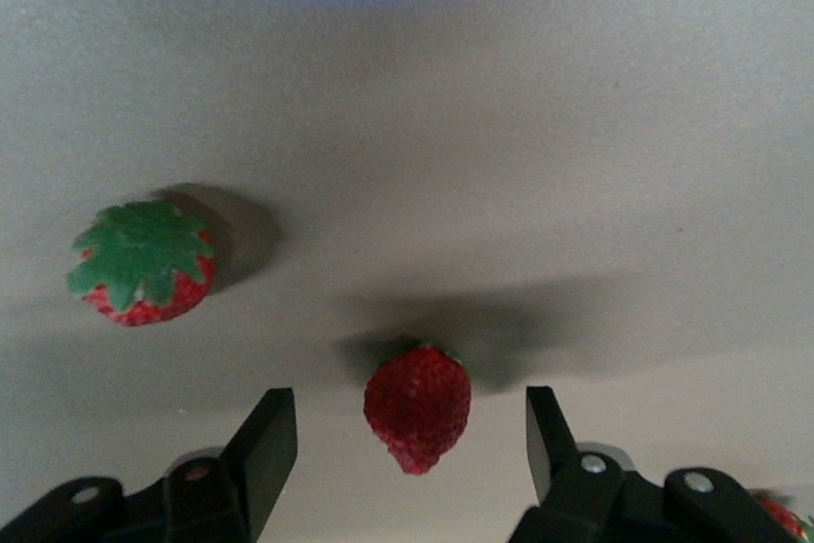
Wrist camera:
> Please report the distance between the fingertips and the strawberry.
1.7 cm.
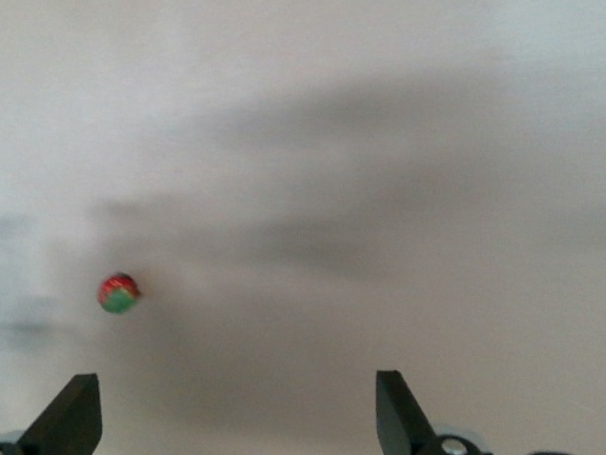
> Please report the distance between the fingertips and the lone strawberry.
27.8 cm.
